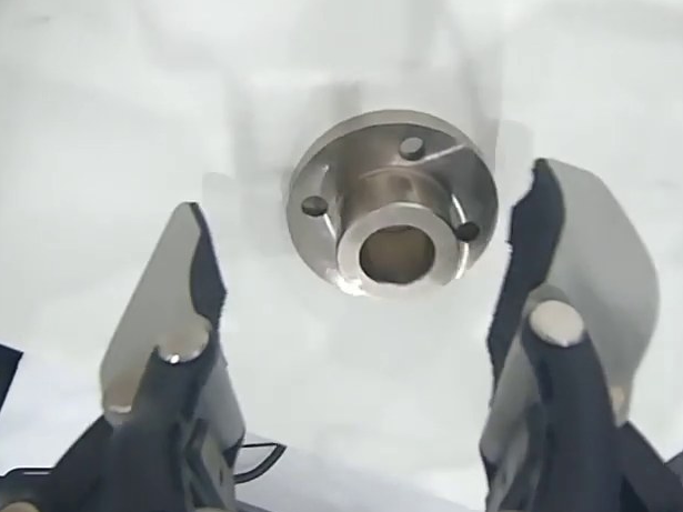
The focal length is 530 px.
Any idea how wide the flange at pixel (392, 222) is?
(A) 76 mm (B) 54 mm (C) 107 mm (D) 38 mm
(B) 54 mm
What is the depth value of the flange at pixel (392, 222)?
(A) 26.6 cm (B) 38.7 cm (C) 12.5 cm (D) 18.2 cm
(C) 12.5 cm
